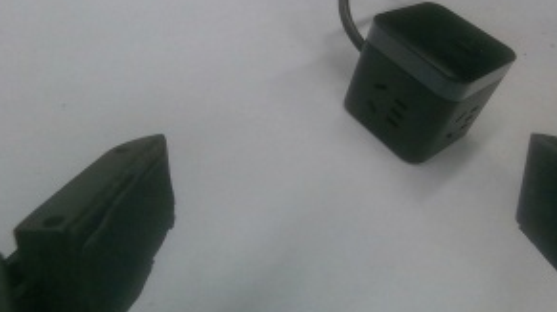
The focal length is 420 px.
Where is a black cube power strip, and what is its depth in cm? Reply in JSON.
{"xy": [431, 67], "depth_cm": 18.7}
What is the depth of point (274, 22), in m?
0.29
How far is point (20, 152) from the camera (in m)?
0.17
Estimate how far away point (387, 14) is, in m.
0.21
